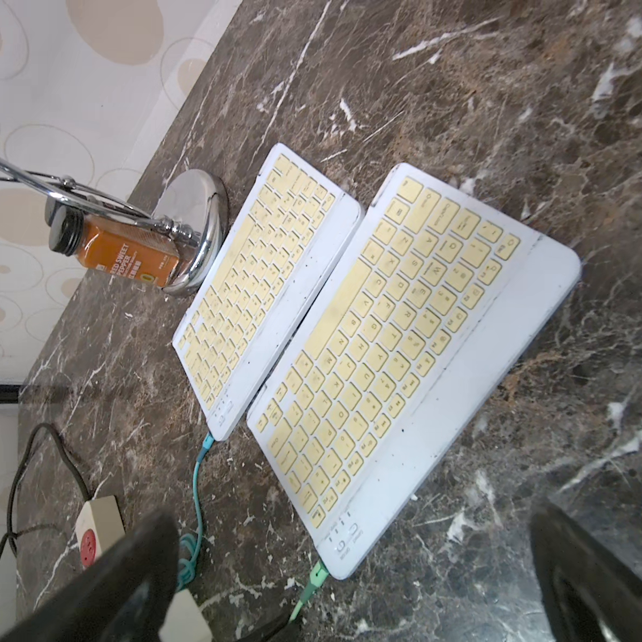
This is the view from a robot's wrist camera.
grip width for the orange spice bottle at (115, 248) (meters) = 0.048
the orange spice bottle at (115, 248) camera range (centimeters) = 35.3
